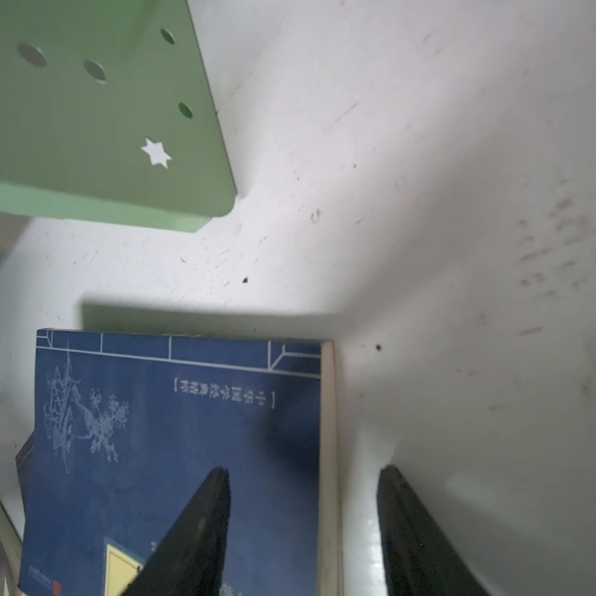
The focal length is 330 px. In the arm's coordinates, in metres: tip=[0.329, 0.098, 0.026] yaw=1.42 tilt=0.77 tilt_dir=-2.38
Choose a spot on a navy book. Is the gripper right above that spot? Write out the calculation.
Navy book: pixel (152, 408)
Spot straight below the gripper: (309, 482)
Error right in the image: about -0.075 m
Error up in the image: about 0.006 m
Image right, in the arm's axes = (cos(yaw), sin(yaw)) = (cos(1.42), sin(1.42)) = (0.150, 0.989)
Image up, in the arm's axes = (-sin(yaw), cos(yaw)) = (-0.989, 0.150)
Move = error right * image right + error up * image up = -0.075 * (0.150, 0.989) + 0.006 * (-0.989, 0.150) = (-0.017, -0.073) m
Target = tip + move = (0.329, 0.098) + (-0.017, -0.073) = (0.312, 0.025) m
Length of the move = sqrt((-0.017)^2 + (-0.073)^2) = 0.075 m
Lined up (within 0.02 m)? 0.075 >= 0.02, so no
